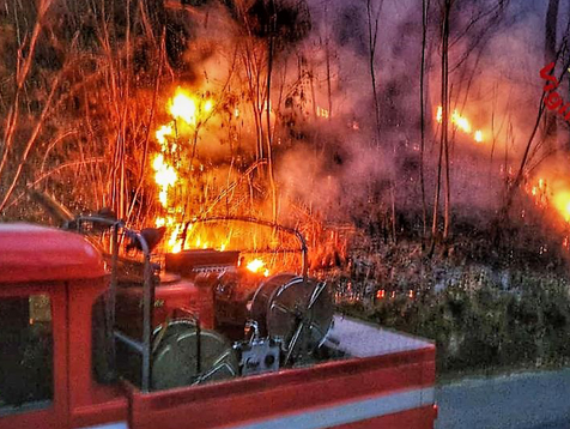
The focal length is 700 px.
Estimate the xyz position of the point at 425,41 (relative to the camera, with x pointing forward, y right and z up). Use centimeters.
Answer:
(1007, 202, 248)

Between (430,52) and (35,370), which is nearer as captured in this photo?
(35,370)

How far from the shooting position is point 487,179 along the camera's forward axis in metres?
10.7

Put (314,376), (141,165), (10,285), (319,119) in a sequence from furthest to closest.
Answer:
(319,119)
(141,165)
(314,376)
(10,285)

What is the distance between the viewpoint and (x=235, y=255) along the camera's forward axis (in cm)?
406

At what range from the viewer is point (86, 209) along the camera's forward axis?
7.51 m

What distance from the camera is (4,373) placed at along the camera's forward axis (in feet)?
8.24

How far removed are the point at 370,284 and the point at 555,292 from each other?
2.56m

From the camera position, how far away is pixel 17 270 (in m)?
2.37

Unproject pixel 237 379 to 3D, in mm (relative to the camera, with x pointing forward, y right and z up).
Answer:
(2782, -190, -661)

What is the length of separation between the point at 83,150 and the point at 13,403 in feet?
17.8

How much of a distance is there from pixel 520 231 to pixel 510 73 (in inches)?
96.8

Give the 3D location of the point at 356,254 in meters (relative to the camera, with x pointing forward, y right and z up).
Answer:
(8.80, 0.90, -0.51)

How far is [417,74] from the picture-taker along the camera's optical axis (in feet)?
33.7

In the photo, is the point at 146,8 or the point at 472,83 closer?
the point at 146,8

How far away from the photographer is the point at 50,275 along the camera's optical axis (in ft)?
8.02

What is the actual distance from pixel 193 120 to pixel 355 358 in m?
5.27

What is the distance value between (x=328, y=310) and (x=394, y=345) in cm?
39

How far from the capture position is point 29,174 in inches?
296

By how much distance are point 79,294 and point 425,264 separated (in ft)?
23.2

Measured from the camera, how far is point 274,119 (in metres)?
8.84

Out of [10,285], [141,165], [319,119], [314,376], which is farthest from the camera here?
[319,119]

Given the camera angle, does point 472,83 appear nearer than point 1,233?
No
